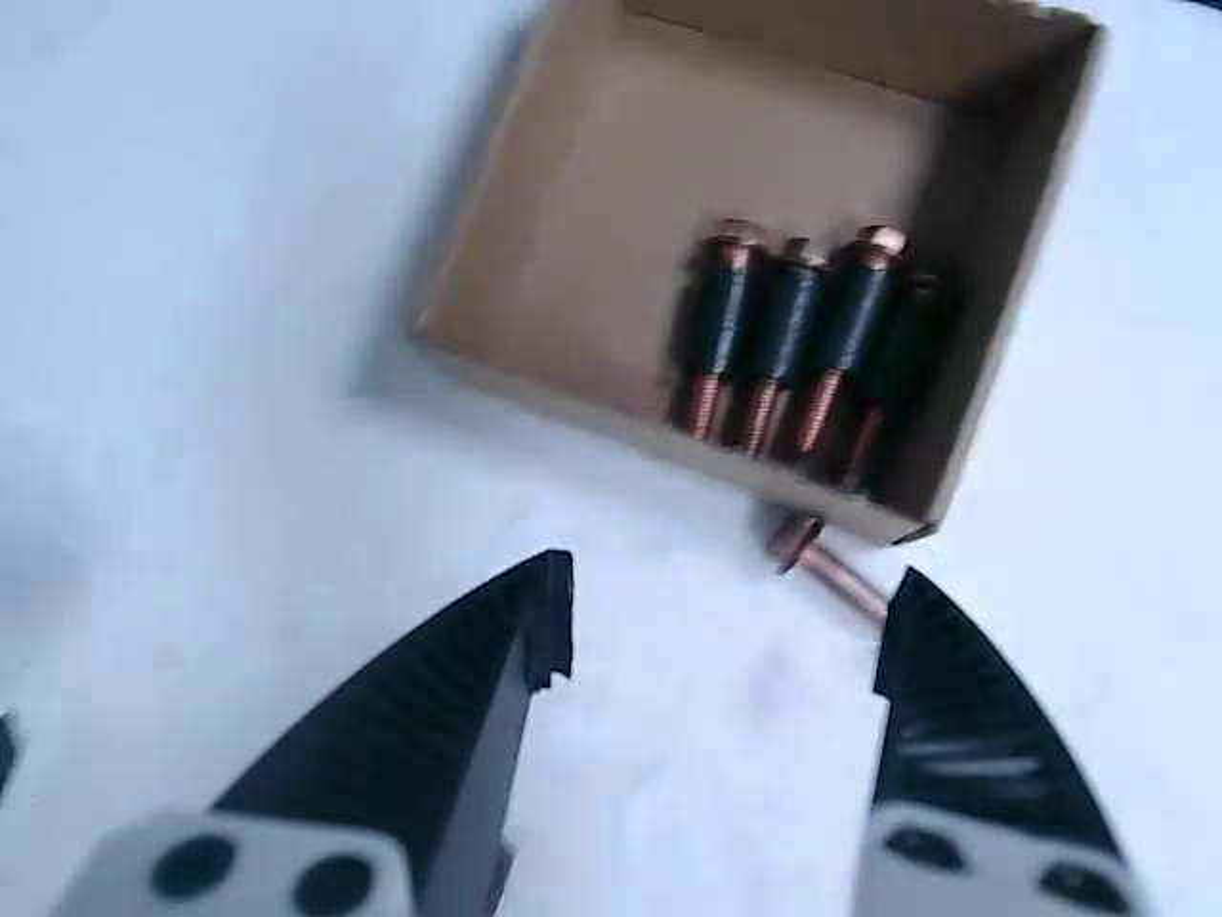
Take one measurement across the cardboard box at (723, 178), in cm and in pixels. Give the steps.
True size ≈ 15.3 cm
Endpoints: (511, 94), (1021, 296)
Size in the image = √((1021 − 511)² + (296 − 94)²) = 549 px
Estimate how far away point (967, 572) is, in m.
0.266
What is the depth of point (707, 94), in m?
0.298
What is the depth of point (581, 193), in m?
0.296
